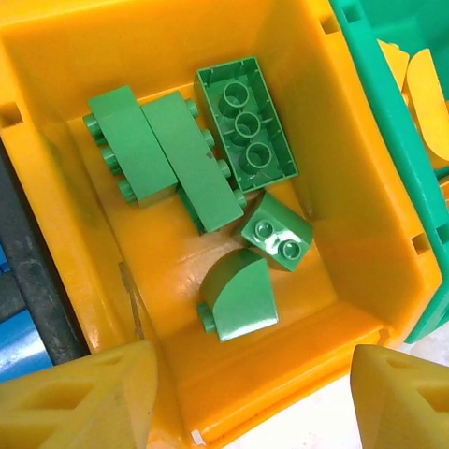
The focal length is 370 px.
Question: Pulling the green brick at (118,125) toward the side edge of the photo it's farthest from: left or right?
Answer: right

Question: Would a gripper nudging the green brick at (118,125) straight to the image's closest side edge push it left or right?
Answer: left

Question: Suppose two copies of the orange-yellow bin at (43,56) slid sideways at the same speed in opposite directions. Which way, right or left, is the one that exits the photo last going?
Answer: right

